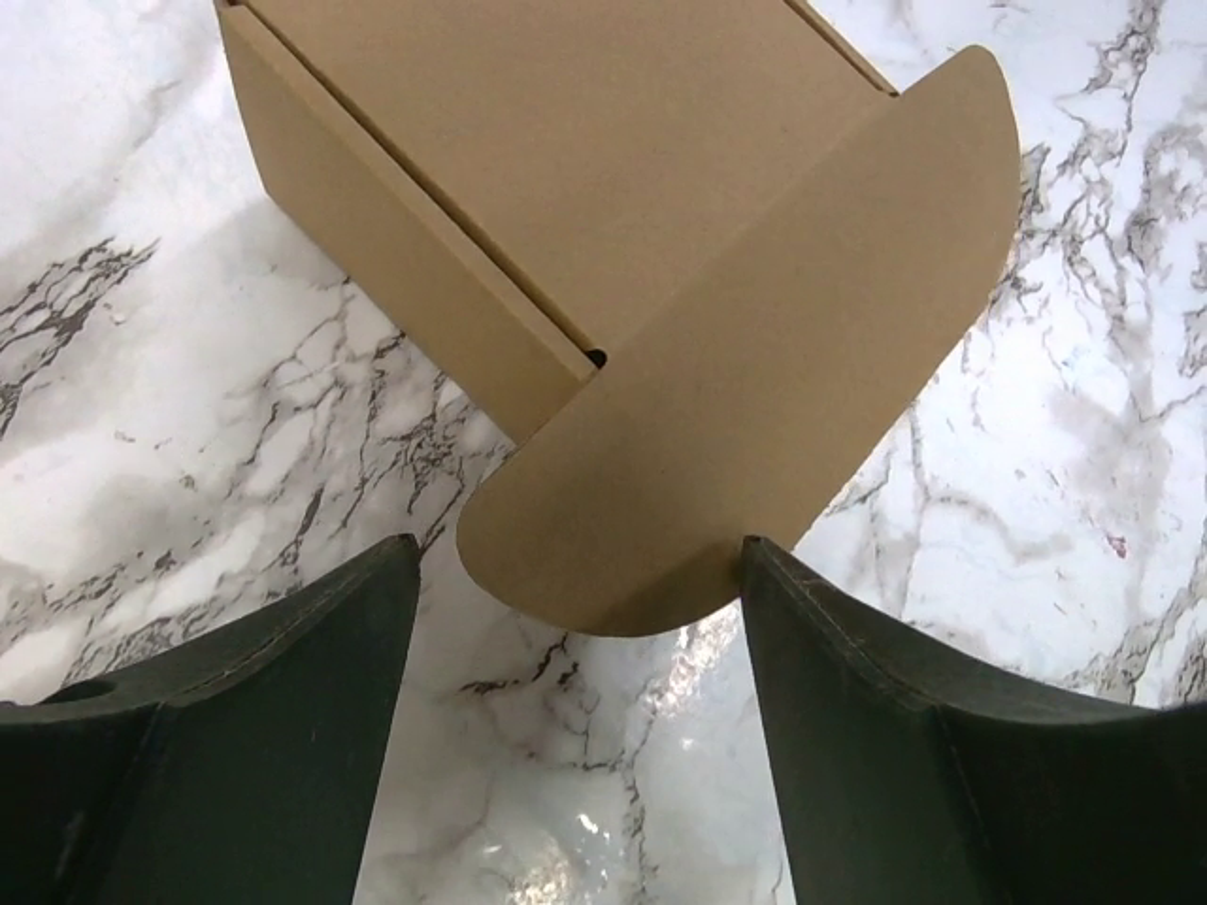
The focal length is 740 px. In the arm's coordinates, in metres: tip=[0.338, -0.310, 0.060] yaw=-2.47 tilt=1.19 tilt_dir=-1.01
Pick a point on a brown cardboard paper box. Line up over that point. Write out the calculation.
Brown cardboard paper box: at (685, 193)
Spot straight below the gripper: (576, 554)
Offset right in the picture ≈ 0.015 m
Offset up in the picture ≈ 0.071 m
Picture right, in the arm's axes = (cos(yaw), sin(yaw)) = (cos(-2.47), sin(-2.47)) = (-0.783, -0.622)
Picture up, in the arm's axes = (-sin(yaw), cos(yaw)) = (0.622, -0.783)
Move = offset right × picture right + offset up × picture up = 0.015 × (-0.783, -0.622) + 0.071 × (0.622, -0.783) = (0.032, -0.065) m
New position = tip + move = (0.338, -0.310) + (0.032, -0.065) = (0.370, -0.375) m
Distance to move = √(0.032² + (-0.065)²) = 0.072 m
Already lined up (within 0.02 m)? 0.072 ≥ 0.02, so no
